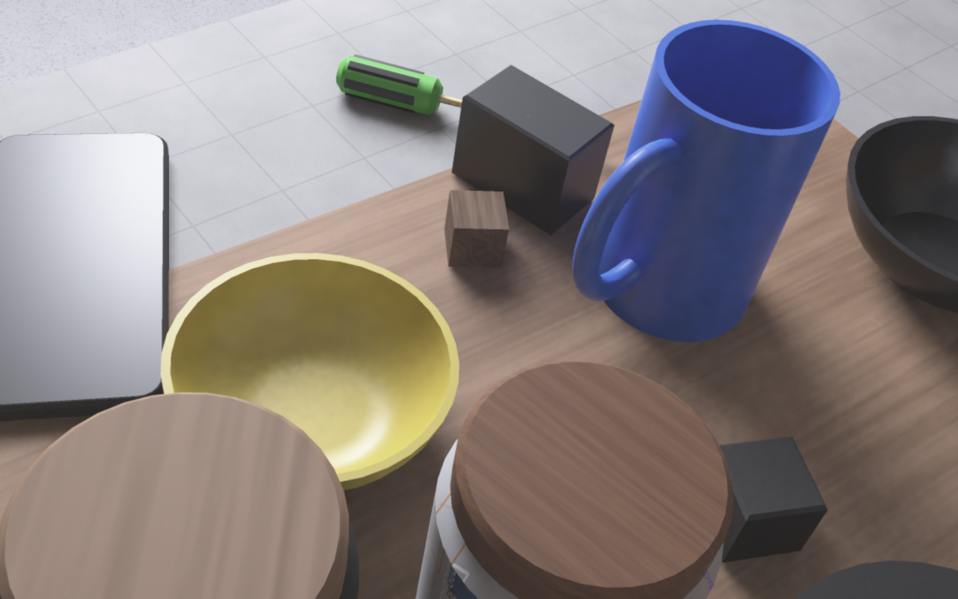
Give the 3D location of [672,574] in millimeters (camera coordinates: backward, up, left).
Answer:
(-248, -61, -43)

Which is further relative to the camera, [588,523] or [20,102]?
[20,102]

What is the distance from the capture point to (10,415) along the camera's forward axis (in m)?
0.379

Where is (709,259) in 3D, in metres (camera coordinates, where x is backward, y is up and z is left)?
(-0.412, 0.015, -0.085)

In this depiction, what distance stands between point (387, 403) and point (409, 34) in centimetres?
23.5

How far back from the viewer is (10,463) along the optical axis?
14.62 inches

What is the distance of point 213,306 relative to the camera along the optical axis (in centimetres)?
39.6

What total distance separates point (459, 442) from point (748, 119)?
0.746ft

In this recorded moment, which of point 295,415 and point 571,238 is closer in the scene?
point 295,415

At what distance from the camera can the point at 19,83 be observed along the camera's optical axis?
500 millimetres

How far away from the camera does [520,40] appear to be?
0.572 m

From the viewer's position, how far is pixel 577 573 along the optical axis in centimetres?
24.6

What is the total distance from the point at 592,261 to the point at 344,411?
0.102 metres

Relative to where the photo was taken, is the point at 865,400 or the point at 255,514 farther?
the point at 865,400

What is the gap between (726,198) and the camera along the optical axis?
39.0cm

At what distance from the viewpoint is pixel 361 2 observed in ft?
1.893

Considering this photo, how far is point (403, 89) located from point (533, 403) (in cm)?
26.7
